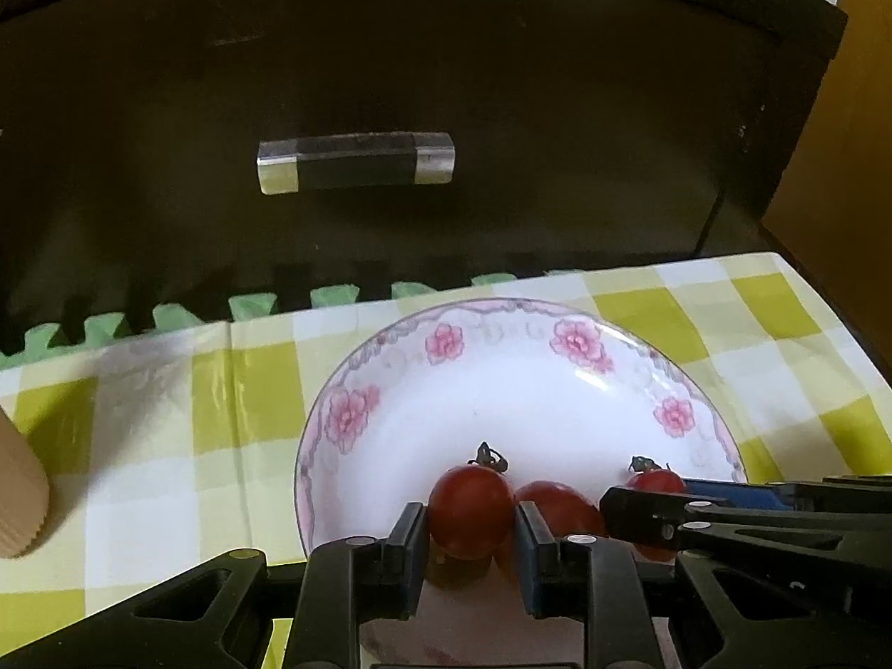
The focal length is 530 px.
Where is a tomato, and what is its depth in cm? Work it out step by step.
Pixel: (471, 499)
Opposite edges: (438, 544), (503, 478)
Apparent span = √((503 − 438)² + (544 − 478)²) = 93 px
Real span ≈ 2.6 cm
Distance from the camera = focal length × real span / apparent span = 530 × 2.6 / 93 = 14.8 cm
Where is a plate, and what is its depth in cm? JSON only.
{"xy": [555, 386], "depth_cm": 24.9}
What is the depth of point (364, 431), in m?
0.21
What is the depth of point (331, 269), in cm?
27.4
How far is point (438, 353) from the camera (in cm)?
23.9
